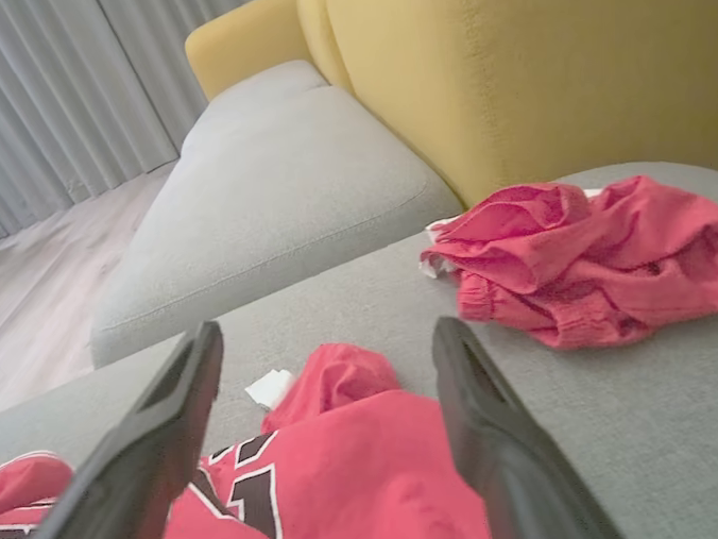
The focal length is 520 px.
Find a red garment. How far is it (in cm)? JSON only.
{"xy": [596, 269], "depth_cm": 27.7}
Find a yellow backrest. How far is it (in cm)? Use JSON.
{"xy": [519, 21], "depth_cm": 51.6}
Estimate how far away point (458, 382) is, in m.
0.09
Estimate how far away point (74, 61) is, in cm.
348.0
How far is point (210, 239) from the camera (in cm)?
76.4
